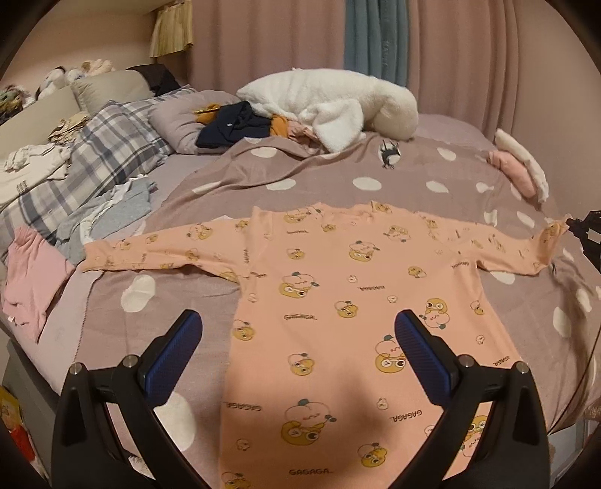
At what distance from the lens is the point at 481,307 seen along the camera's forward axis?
9.06 inches

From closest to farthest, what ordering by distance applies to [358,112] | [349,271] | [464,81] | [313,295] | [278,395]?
[278,395], [313,295], [349,271], [358,112], [464,81]

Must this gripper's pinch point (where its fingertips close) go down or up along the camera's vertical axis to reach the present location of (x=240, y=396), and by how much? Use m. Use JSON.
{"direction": "down", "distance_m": 0.098}

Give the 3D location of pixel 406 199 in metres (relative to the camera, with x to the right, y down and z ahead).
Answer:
(0.224, -0.102, 0.455)

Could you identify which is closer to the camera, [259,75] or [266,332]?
[266,332]

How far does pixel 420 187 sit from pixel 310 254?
36.4 cm

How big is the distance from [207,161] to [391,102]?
1.848 feet

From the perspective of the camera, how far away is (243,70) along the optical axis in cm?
108.5

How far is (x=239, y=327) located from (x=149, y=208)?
1.240 ft

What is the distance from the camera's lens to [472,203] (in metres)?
0.447

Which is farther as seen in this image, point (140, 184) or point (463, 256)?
point (140, 184)

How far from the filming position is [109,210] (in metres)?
0.406

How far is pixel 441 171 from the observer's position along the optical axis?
1.785ft

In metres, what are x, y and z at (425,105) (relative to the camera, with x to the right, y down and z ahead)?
(0.741, -0.846, 1.049)

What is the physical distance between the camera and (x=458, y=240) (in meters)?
0.340

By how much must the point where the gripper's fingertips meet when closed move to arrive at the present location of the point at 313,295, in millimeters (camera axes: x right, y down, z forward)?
(13, 21, 133)

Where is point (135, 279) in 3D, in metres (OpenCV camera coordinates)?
(-0.248, 0.049, 0.277)

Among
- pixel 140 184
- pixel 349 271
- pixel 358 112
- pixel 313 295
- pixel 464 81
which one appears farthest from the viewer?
pixel 464 81

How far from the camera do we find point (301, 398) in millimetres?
173

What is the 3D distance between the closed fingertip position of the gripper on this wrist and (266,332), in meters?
0.114

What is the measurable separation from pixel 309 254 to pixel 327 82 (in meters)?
0.530

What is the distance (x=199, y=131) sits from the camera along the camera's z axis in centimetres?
69.9

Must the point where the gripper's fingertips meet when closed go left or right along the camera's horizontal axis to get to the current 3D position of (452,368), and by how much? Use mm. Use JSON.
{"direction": "right", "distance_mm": 53}

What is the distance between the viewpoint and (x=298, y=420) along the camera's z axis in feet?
0.517

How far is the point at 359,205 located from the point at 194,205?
322mm

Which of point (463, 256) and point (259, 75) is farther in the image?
point (259, 75)

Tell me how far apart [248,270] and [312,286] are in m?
0.084
